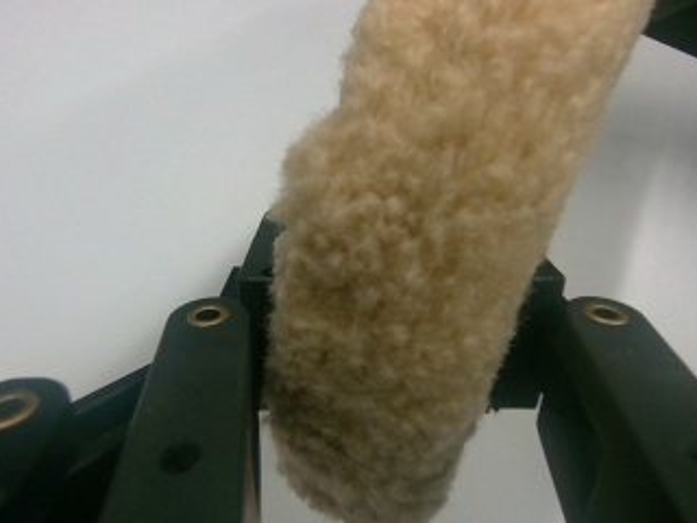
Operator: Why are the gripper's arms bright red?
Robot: The gripper's arms aren't red; they are dark, nearly black.
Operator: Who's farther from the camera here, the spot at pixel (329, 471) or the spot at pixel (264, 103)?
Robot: spot at pixel (264, 103)
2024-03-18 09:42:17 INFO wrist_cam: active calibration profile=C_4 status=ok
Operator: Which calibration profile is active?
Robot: Profile C_4
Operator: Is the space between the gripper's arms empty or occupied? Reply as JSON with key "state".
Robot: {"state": "occupied"}
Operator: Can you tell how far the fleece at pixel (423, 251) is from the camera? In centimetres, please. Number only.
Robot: 6.9
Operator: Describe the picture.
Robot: A long, fluffy cream-coloured object lies between the dark arms of a gripper, against a plain pale background.
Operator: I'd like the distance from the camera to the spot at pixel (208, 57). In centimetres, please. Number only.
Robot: 29.1
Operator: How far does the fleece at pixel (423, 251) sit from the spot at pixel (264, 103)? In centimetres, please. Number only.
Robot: 23.0
